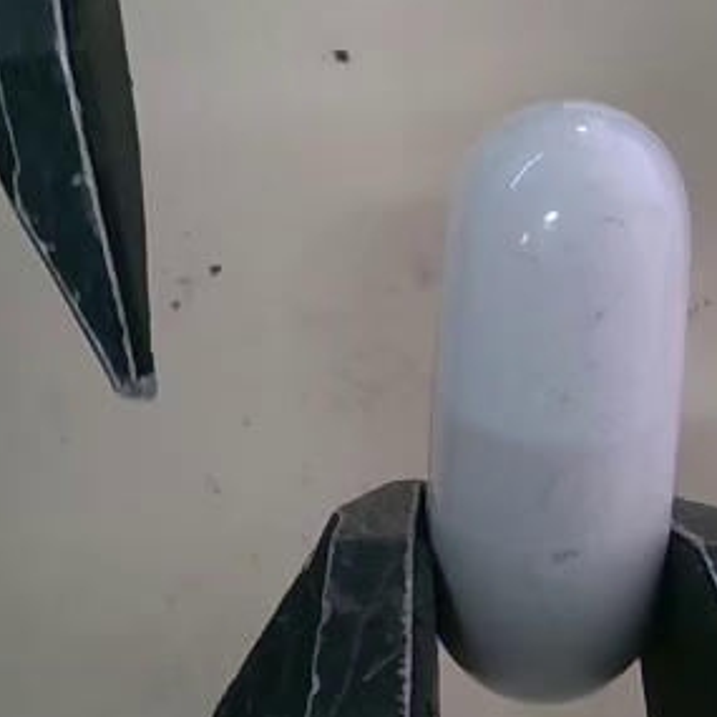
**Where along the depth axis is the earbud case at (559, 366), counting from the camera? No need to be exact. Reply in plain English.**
8 centimetres, roughly.

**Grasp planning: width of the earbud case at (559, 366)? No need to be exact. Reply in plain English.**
Looks like 2 centimetres.

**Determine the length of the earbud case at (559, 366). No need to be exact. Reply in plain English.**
5 centimetres.

